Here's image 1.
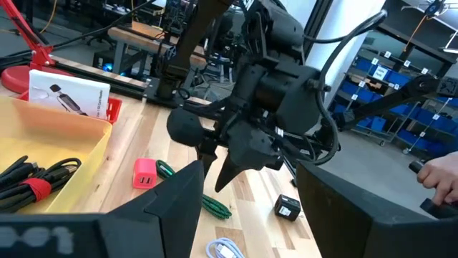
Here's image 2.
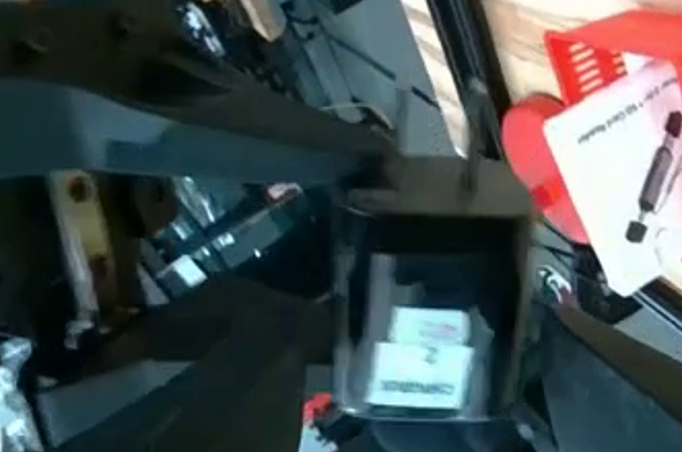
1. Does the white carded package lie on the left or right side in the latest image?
right
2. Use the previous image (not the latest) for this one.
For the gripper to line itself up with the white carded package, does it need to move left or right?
left
